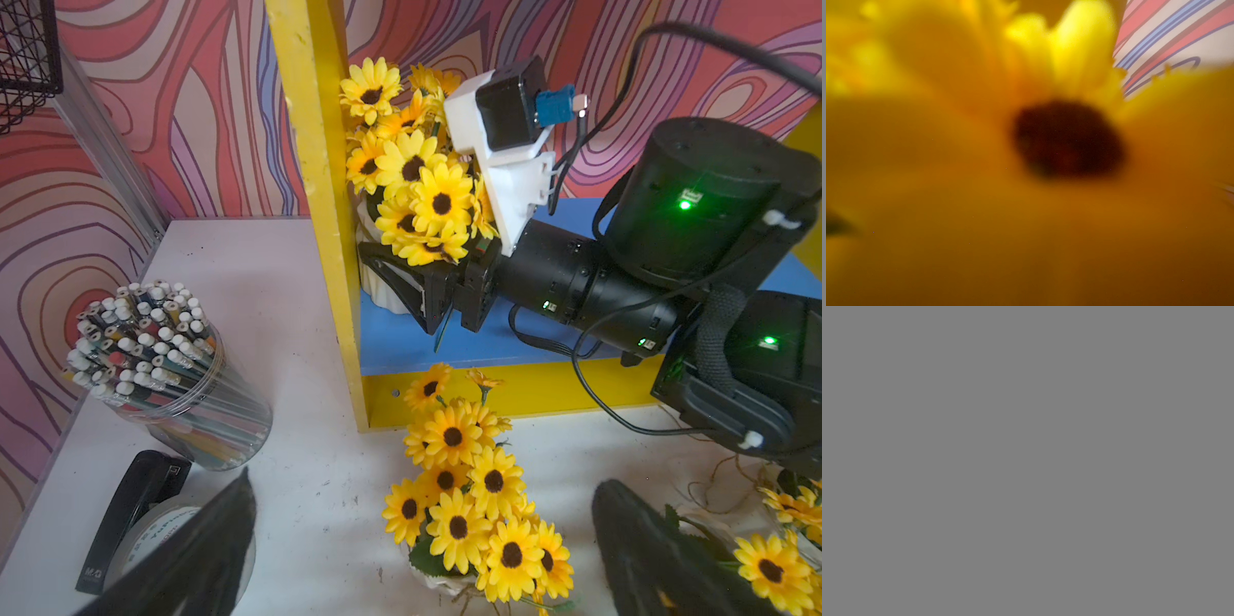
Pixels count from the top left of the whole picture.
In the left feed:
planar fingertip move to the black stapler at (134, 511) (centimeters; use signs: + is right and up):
[-25, -20]
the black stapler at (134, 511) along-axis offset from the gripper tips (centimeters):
13
